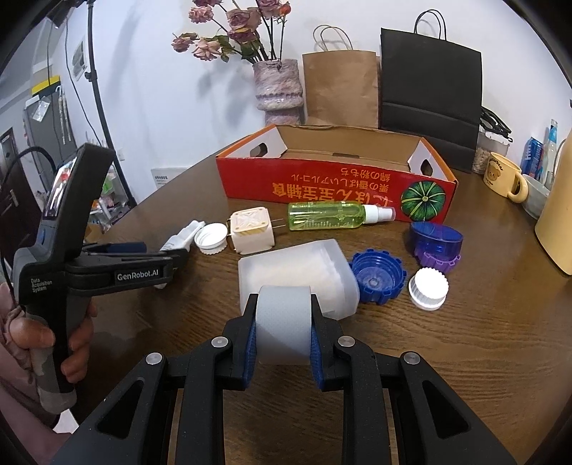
the blue-purple jar at pixel (436,243) depth from viewpoint: 176 millimetres
more distant: the white tape roll at pixel (282,318) or the white cap at pixel (429,288): The white cap
camera-to-translucent white container at pixel (304,268) distance: 160 millimetres
more remote of pixel (174,217) and the cream cube plug at pixel (252,233): Pixel (174,217)
the green spray bottle at pixel (329,215) depth: 237 millimetres
depth at the vase at pixel (277,86): 457 millimetres
which nearer the blue lid at pixel (377,279) vs pixel (313,288): Pixel (313,288)
which nearer pixel (225,87) vs the open red cardboard box at pixel (322,182): The open red cardboard box at pixel (322,182)
